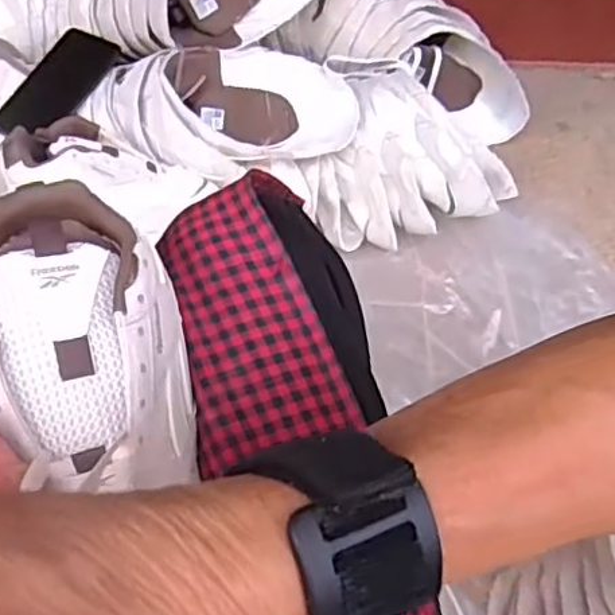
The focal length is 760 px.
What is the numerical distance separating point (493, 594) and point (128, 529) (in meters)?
0.710

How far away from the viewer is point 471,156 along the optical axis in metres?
0.902

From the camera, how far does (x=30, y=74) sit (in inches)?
32.35

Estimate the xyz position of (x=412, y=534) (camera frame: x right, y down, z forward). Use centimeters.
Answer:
(2.3, 5.0, 16.9)

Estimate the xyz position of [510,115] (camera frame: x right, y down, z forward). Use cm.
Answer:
(26.4, -25.3, 101.6)

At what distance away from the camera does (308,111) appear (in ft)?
2.808

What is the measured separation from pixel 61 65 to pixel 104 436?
2.059ft

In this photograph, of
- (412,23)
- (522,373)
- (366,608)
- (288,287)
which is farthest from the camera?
(412,23)

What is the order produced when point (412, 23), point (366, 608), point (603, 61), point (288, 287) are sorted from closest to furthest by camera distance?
point (366, 608) < point (288, 287) < point (412, 23) < point (603, 61)

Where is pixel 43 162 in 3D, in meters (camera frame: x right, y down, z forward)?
(-0.245, -0.135, 0.684)

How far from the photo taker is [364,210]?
0.897 metres

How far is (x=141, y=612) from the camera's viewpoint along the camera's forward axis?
0.136m

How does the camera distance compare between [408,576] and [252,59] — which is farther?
[252,59]

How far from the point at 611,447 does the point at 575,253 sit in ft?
2.627

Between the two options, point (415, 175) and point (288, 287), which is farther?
point (415, 175)

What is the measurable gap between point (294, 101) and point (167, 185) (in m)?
0.196

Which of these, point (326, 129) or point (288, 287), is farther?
point (326, 129)

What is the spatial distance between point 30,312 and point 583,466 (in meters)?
0.244

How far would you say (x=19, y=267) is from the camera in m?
0.341

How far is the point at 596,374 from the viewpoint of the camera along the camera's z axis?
0.200 metres

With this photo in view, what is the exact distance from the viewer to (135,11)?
2.731 ft

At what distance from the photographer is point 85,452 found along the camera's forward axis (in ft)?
1.082

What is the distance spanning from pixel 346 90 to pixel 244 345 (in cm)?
54.1
